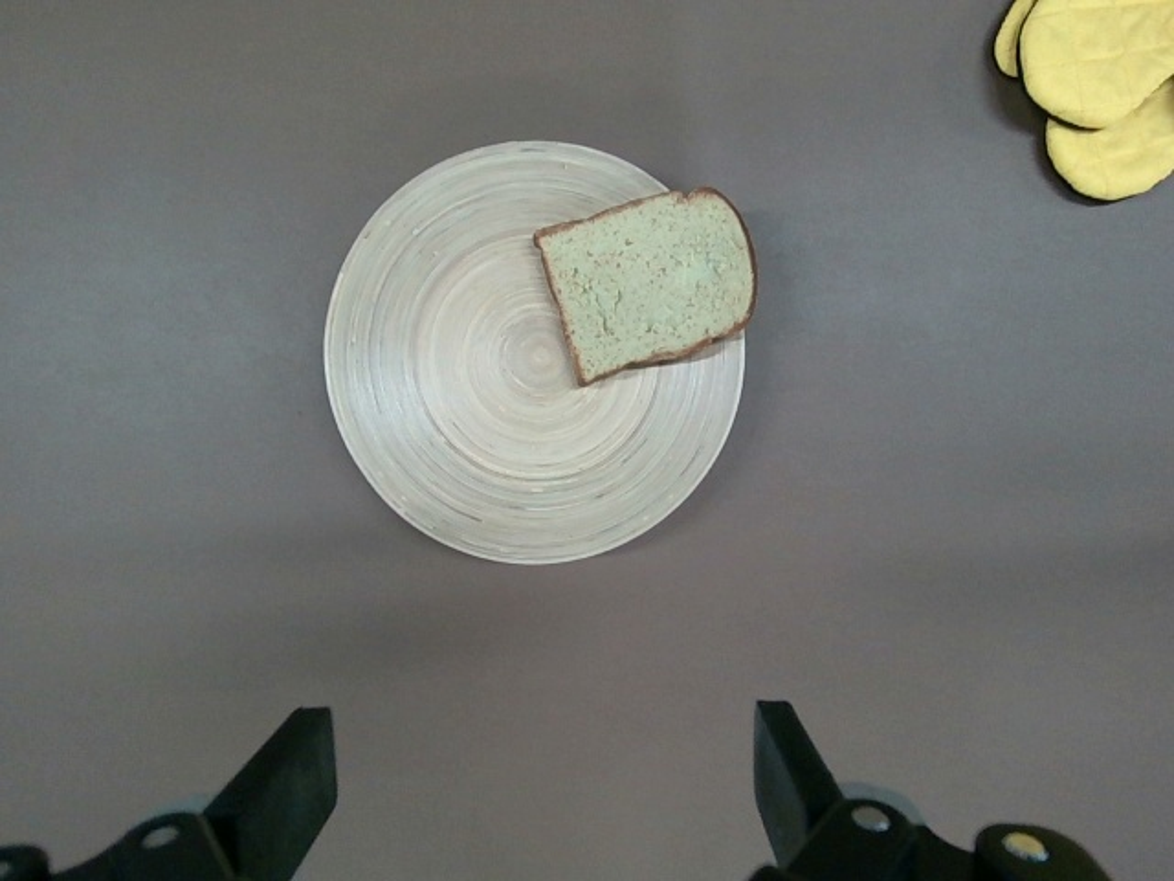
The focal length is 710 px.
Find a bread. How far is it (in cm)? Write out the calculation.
Pixel: (648, 285)
Endpoints: (557, 311), (752, 250)
Size in pixels = sqrt((752 - 557)^2 + (311 - 250)^2) = 204 px
True size: about 14.1 cm
Depth = focal length * true size / size in pixels = 710 * 14.1 / 204 = 49.1 cm
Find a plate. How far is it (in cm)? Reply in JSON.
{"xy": [459, 404], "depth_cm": 54.1}
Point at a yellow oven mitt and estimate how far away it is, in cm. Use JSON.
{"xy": [1103, 92], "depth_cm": 48.5}
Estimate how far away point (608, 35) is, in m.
0.52
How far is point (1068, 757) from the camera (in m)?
0.56
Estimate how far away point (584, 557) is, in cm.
53.2
